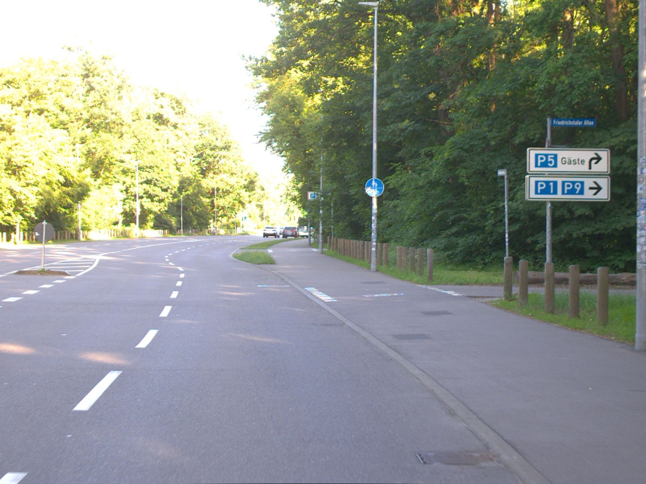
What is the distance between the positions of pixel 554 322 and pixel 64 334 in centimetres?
762

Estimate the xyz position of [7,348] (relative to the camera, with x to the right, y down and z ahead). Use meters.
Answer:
(-3.94, 1.32, 17.23)

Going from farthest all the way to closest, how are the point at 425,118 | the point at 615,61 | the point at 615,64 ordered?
the point at 425,118
the point at 615,61
the point at 615,64

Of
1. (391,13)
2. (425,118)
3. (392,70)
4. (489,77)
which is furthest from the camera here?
(392,70)

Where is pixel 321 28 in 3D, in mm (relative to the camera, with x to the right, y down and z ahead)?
(-48, -8627, 56060)

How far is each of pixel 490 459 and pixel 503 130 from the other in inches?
1336

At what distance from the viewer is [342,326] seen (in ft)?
73.3

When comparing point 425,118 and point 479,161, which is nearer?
point 479,161

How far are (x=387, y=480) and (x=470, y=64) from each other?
3909cm

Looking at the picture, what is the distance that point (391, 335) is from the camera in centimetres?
2005

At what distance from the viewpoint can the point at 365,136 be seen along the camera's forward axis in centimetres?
5952

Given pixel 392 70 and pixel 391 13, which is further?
pixel 392 70

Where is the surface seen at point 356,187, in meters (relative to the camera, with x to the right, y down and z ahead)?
(1.68, -2.73, 69.63)

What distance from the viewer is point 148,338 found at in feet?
63.0

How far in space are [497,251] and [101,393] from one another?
3187 cm

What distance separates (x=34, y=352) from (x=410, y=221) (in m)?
39.6

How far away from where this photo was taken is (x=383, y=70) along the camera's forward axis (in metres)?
58.6

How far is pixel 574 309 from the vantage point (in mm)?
23221

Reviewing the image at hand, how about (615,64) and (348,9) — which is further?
(348,9)

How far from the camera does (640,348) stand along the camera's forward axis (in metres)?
17.1

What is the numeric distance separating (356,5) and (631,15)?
15689 mm

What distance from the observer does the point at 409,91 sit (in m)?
51.3

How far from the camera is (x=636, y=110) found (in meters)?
42.2
